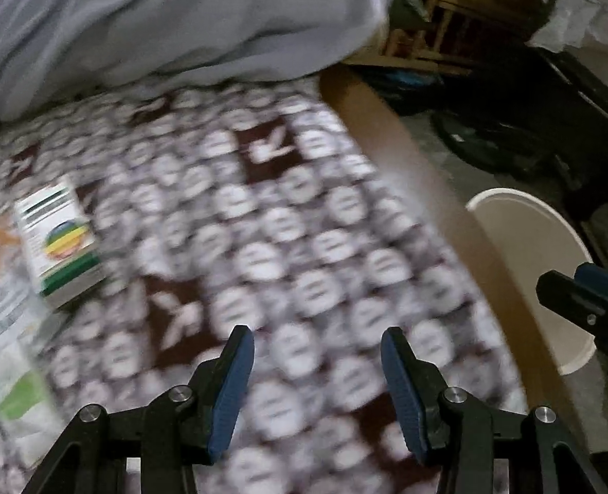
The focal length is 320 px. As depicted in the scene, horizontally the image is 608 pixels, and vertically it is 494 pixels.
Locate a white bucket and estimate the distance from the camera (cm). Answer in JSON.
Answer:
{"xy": [542, 252], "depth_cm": 40.8}

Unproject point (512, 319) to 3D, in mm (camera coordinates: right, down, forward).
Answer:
(145, 50, 183)

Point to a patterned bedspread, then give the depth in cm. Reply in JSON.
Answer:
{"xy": [269, 252], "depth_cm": 19.2}

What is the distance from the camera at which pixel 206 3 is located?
0.617ft

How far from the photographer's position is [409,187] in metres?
0.237

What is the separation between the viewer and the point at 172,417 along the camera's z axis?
6.7cm

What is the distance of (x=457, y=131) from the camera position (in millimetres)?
1008

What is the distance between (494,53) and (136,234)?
1307mm

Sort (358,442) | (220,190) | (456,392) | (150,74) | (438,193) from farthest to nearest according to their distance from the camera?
(150,74)
(438,193)
(220,190)
(358,442)
(456,392)

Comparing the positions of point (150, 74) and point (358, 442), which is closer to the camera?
point (358, 442)

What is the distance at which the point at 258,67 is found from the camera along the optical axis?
0.251 m

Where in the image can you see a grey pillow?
[141, 0]

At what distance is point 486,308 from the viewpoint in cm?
16.3

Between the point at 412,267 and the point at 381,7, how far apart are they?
257 mm

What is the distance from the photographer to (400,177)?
24.2cm

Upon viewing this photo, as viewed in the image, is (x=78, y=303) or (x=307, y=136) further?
(x=307, y=136)

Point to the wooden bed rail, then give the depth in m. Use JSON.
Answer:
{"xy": [424, 170], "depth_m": 0.252}

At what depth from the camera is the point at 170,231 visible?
8.06 inches

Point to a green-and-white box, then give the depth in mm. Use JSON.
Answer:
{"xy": [59, 244], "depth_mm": 165}

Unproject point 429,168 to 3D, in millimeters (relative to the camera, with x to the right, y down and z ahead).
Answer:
(107, -68, 253)

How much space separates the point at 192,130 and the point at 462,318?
24.7 centimetres
